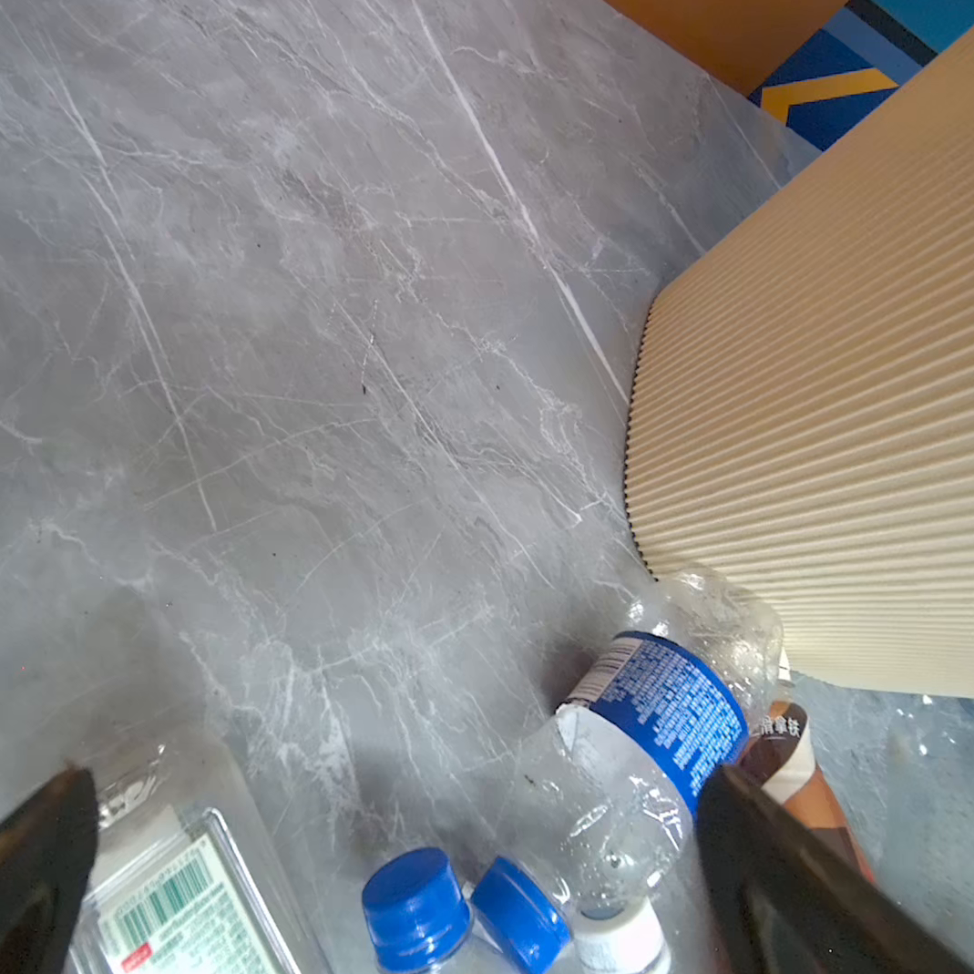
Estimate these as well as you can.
**Question:** L/R offset to the cream ribbed bin at <964, 428> from the tips? Reply in plain English.
**Answer:** The side offset from the fingertips to the cream ribbed bin at <964, 428> works out to 16.7 cm to the right.

**Question:** How far forward of the tool tip is the cream ribbed bin at <964, 428>, along the tool axis? Reply in plain English.
**Answer:** Moving straight along its axis, the tool tip reaches the level of the cream ribbed bin at <964, 428> after 10.0 cm.

**Question:** Please report the up or down distance, in the wrist camera image, between the gripper's pointing line and the cream ribbed bin at <964, 428>. Reply in plain English.
**Answer:** The up/down offset of the cream ribbed bin at <964, 428> from the tool axis, in the tool frame, is 1.4 cm up.

